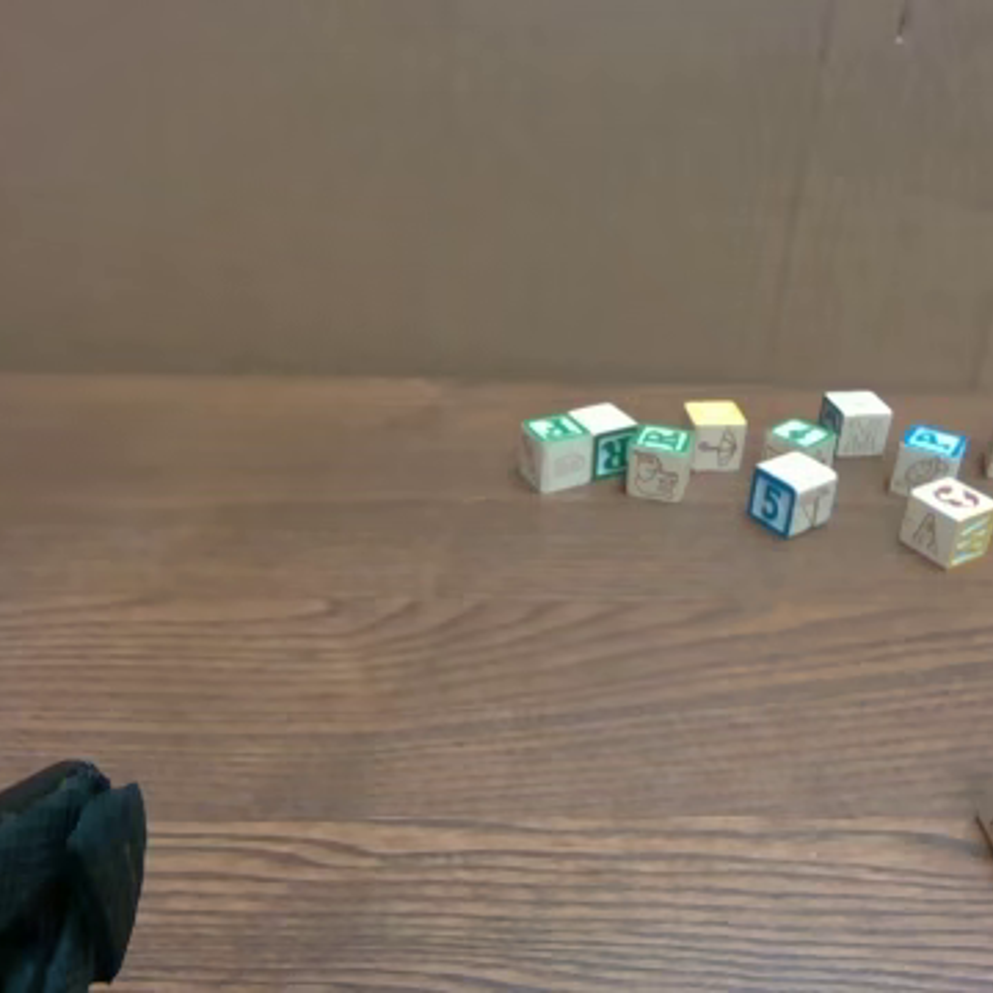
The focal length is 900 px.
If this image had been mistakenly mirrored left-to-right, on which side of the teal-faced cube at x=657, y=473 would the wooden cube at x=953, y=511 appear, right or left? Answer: left
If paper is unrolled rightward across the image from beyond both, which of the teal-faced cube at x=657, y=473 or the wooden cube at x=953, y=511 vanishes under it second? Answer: the wooden cube
